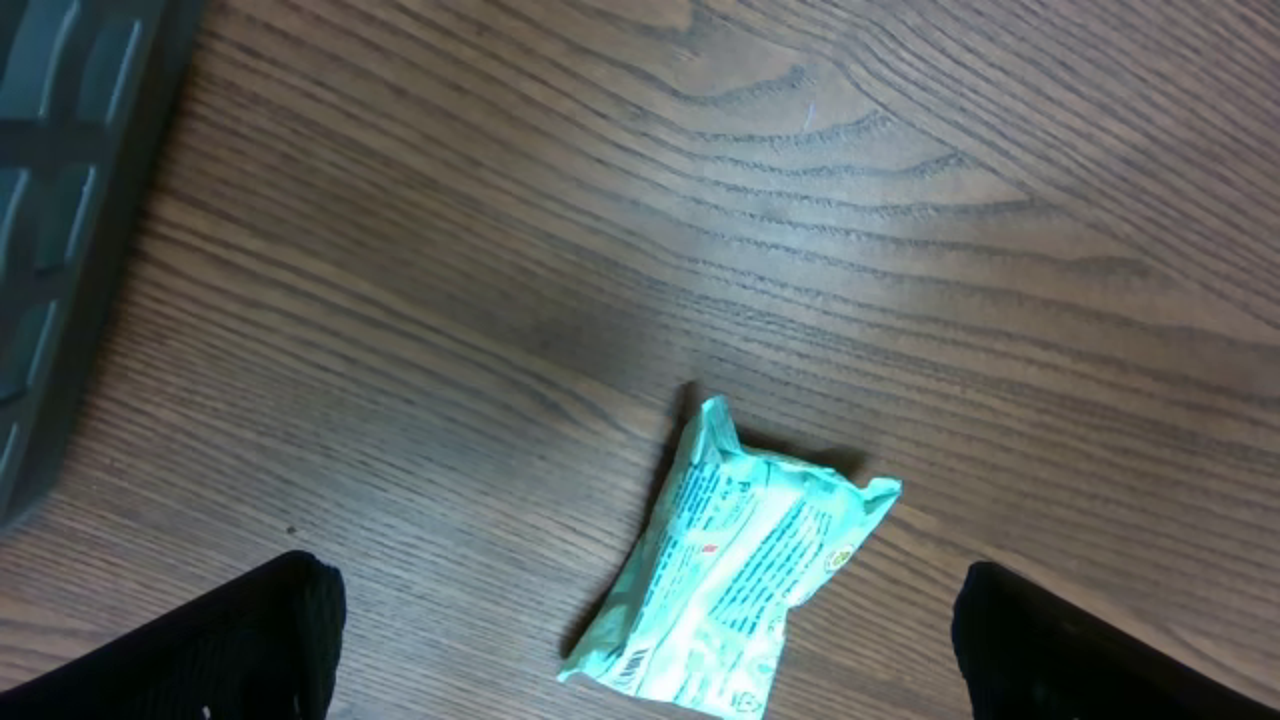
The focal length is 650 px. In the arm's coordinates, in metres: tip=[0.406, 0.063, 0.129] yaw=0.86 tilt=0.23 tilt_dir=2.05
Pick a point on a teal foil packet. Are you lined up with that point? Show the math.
Teal foil packet: pixel (763, 521)
Where the gripper would land: (606, 365)
Gap right in the picture ≈ 0.051 m
Gap up in the picture ≈ -0.045 m
Picture right, in the arm's axes = (cos(yaw), sin(yaw)) = (cos(0.86), sin(0.86)) = (0.652, 0.758)
Picture up, in the arm's axes = (-sin(yaw), cos(yaw)) = (-0.758, 0.652)
Move = gap right * picture right + gap up * picture up = 0.051 * (0.652, 0.758) + (-0.045) * (-0.758, 0.652) = (0.067, 0.009) m
New position = tip + move = (0.406, 0.063) + (0.067, 0.009) = (0.473, 0.072) m
Length of the move = sqrt(0.067^2 + 0.009^2) = 0.068 m
Lined up (within 0.02 m)? 0.068 >= 0.02, so no
